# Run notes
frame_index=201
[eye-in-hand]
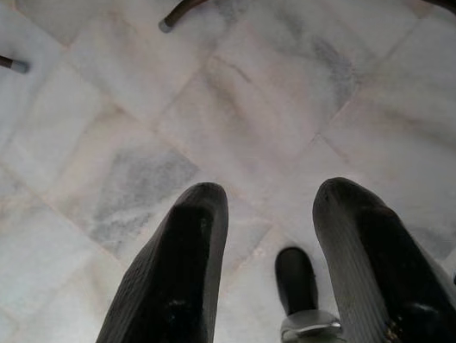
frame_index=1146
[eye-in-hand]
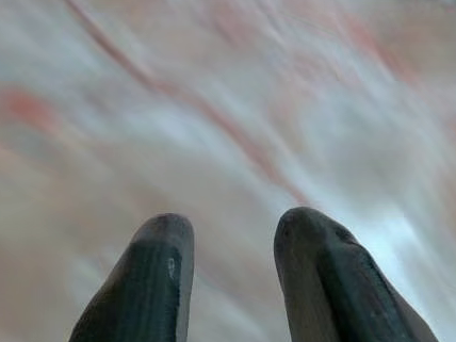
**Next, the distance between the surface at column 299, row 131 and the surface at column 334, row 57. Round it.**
15cm.

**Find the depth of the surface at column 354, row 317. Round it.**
6cm.

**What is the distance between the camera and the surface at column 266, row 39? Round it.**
47cm.

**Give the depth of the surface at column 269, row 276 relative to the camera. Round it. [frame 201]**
66cm.

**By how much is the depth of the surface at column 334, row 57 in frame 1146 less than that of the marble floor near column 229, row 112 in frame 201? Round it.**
25cm.

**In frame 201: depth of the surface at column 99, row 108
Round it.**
78cm.

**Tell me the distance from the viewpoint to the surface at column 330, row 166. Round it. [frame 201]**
67cm.

